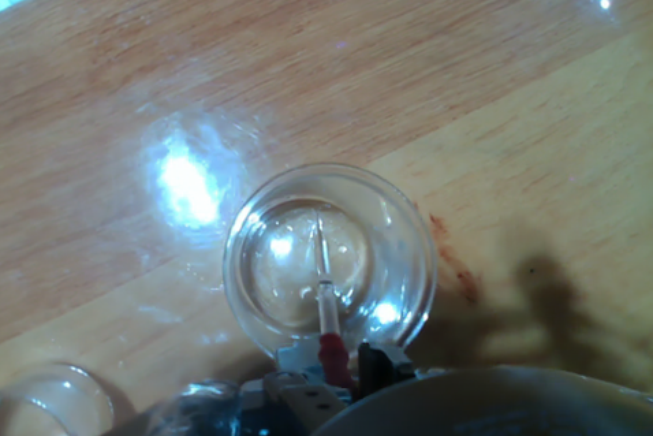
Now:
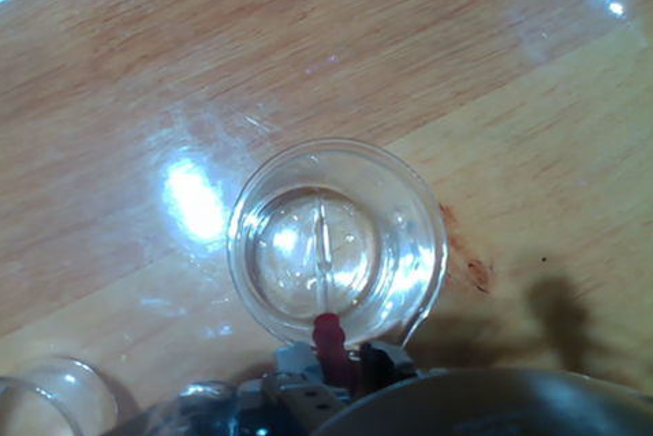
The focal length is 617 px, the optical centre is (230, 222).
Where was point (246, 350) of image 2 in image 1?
[241, 358]
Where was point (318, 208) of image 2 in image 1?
[315, 221]
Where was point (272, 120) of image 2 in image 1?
[268, 133]
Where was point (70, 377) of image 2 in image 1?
[68, 384]
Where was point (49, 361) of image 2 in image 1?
[48, 367]
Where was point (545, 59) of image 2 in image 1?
[537, 74]
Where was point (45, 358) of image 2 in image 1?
[44, 365]
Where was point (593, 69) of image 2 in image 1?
[584, 83]
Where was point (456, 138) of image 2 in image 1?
[449, 151]
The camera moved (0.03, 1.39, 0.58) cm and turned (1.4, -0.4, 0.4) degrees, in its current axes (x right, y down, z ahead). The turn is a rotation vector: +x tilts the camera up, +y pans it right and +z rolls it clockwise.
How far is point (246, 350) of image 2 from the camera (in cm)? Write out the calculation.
Match in image 1: (241, 358)
Lens distortion: small
With the camera's turn undone = (241, 358) rotated by (-1.4, 0.4, -0.4) degrees = (246, 374)
Shift in y = 374 - 350 = 24 px
Pixels from centre = 374 - 222 = 152 px
Depth = (focal length * move down - pixels from centre * move ahead) / shift = (617 * 1.39 - 152 * 0.58) / 24 = (857.63 - 88.16) / 24 = 769.47 / 24 = 32.1 cm
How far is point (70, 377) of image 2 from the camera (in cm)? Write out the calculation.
Match in image 1: (68, 384)
Lens distortion: small
With the camera's turn undone = (68, 384) rotated by (-1.4, 0.4, -0.4) degrees = (73, 401)
Shift in y = 401 - 377 = 24 px
Pixels from centre = 401 - 222 = 179 px
Depth = (focal length * move down - pixels from centre * move ahead) / shift = (617 * 1.39 - 179 * 0.58) / 24 = (857.63 - 103.82) / 24 = 753.81 / 24 = 31.4 cm
